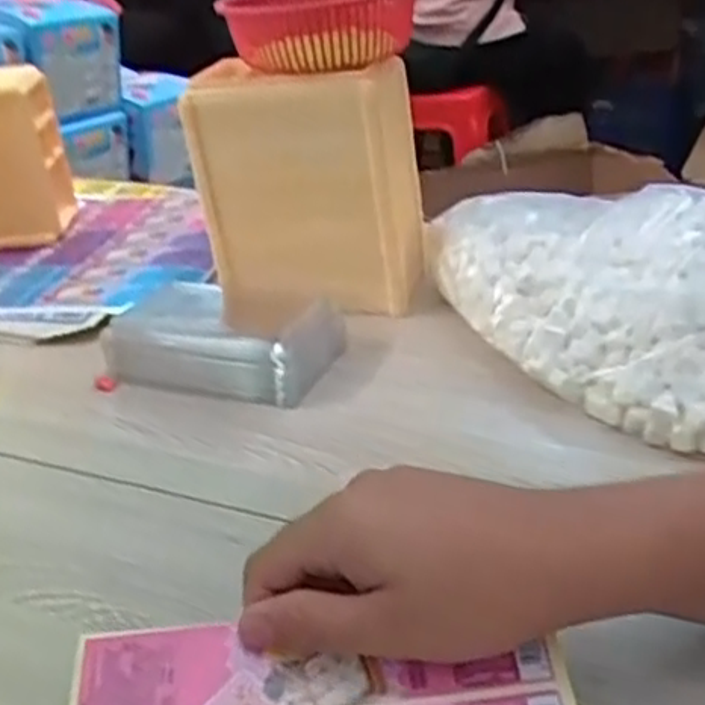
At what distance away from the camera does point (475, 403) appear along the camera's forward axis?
533 millimetres

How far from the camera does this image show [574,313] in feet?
1.768

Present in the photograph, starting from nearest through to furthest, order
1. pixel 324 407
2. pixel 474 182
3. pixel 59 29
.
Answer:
pixel 324 407
pixel 59 29
pixel 474 182

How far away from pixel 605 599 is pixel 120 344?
1.284 feet

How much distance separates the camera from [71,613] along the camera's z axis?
0.416m

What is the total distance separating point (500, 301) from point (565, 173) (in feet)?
6.386

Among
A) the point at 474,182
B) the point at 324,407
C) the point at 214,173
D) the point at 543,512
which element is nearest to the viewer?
the point at 543,512

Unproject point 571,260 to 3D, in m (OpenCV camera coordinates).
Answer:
(0.138, -0.058, 0.571)

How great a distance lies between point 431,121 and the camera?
8.111ft

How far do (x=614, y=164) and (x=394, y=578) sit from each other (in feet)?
6.879

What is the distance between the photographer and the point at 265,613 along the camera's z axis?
1.072ft

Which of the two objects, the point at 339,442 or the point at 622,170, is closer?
the point at 339,442

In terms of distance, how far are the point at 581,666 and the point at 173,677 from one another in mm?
158

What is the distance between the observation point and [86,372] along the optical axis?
0.613 meters

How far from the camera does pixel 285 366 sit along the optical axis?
1.783 ft

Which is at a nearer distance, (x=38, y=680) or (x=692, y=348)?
(x=38, y=680)

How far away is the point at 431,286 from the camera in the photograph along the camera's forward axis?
666 millimetres

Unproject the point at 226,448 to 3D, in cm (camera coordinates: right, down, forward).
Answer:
(-7.3, 5.5, 52.3)

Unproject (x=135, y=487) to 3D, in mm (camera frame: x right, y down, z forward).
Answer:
(-118, 74, 497)

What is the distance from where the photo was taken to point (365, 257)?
0.640 m

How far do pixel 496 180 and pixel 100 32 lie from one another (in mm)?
1171

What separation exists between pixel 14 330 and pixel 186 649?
41.1 cm

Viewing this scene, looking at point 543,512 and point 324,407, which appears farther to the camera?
point 324,407
